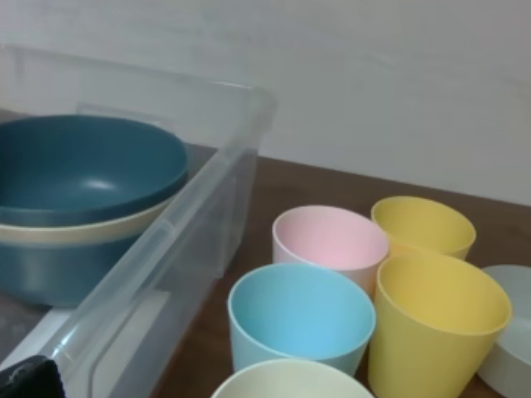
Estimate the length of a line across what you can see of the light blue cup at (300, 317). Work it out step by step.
Physical size ≈ 7.7 cm
Edge pixels: (229, 315), (375, 321)
Size in pixels = √((375 − 229)² + (321 − 315)²) = 146 px
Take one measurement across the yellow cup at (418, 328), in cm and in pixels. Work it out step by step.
Physical size ≈ 6.8 cm
Edge pixels: (374, 300), (478, 367)
Size in pixels = √((478 − 374)² + (367 − 300)²) = 124 px
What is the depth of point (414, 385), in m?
0.286
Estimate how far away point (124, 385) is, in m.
0.238
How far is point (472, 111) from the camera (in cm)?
55.5
